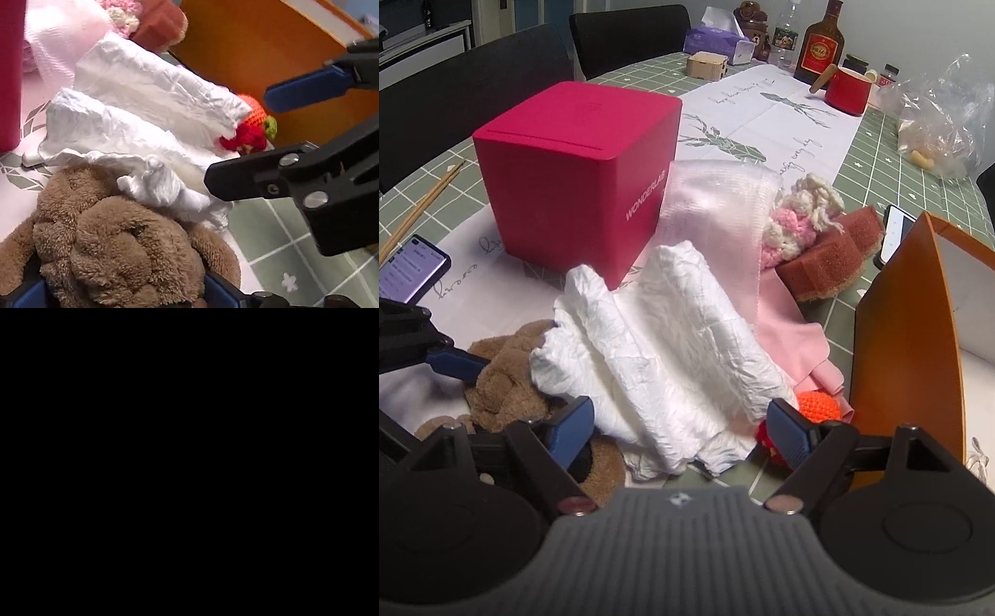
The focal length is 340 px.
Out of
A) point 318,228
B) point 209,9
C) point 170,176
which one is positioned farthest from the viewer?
point 209,9

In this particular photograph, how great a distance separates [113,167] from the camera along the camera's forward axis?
0.138m

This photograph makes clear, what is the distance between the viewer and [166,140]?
168 millimetres

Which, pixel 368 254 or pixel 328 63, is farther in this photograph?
pixel 368 254

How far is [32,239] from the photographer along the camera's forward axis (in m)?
0.134

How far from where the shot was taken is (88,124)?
14.7cm

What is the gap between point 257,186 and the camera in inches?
5.16

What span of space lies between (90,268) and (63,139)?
0.063 meters

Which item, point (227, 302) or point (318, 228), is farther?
point (227, 302)

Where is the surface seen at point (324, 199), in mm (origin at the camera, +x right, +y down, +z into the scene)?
(37, 11, 86)

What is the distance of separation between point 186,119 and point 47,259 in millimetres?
127

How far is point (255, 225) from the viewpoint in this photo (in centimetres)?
22.9

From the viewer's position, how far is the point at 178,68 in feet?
0.671

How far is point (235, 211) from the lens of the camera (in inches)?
9.12

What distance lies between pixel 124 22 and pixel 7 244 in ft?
0.639

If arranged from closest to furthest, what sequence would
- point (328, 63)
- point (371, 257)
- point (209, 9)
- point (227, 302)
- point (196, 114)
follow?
point (227, 302) → point (328, 63) → point (196, 114) → point (371, 257) → point (209, 9)

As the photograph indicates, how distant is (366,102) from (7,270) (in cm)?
25.8

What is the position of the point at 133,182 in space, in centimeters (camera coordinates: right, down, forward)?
(-2.2, 1.1, 12.9)

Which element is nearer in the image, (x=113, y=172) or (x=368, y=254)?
(x=113, y=172)

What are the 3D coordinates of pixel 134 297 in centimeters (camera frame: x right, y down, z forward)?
(-1.9, 5.2, 11.4)

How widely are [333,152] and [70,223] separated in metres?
0.098

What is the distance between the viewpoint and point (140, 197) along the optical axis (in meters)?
0.129
